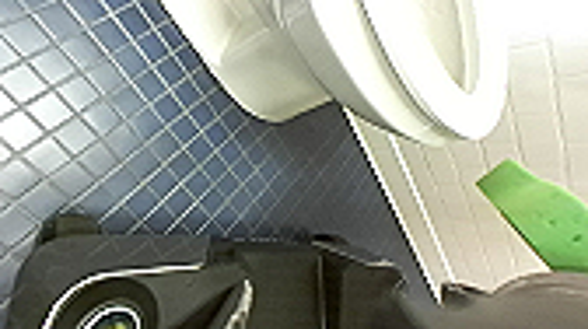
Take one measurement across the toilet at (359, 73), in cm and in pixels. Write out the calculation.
Real span ≈ 53.4 cm
Opposite edges: (211, 73), (505, 73)
Apparent span = 505 - 211 = 294 px
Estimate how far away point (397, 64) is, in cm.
34.9
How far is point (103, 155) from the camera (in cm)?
53.7
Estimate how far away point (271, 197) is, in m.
0.76
